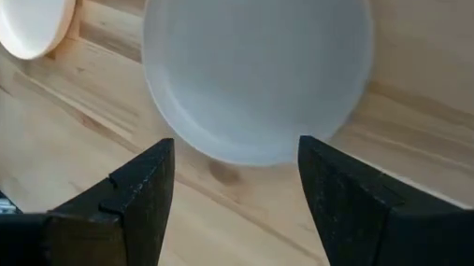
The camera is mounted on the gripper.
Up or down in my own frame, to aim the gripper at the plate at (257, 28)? Up.
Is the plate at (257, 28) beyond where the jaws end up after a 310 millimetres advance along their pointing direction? Nope.
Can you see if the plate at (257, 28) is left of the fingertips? Nope.
